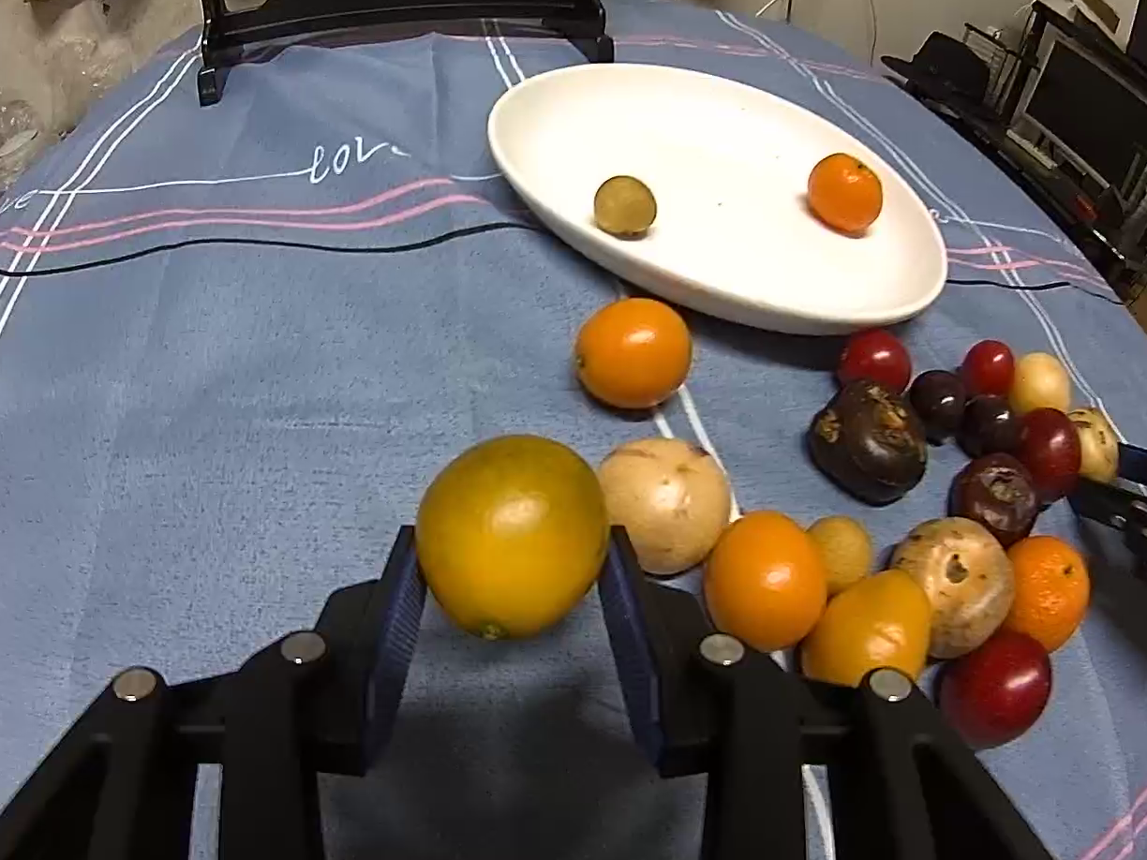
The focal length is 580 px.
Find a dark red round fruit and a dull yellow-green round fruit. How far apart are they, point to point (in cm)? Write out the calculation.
Dark red round fruit: at (871, 354), depth ≈ 19.2 cm
Dull yellow-green round fruit: at (512, 524), depth ≈ 10.3 cm
Difference across the image ≈ 14.6 cm
Depth difference = 19.2 - 10.3 = 8.9 cm
Distance = sqrt(difference across the image^2 + depth difference^2) = sqrt(14.6^2 + 8.9^2) = 17.1 cm
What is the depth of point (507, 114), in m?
0.279
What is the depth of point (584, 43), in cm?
45.7
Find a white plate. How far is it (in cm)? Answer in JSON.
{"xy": [725, 155], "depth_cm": 32.0}
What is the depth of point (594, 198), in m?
0.247
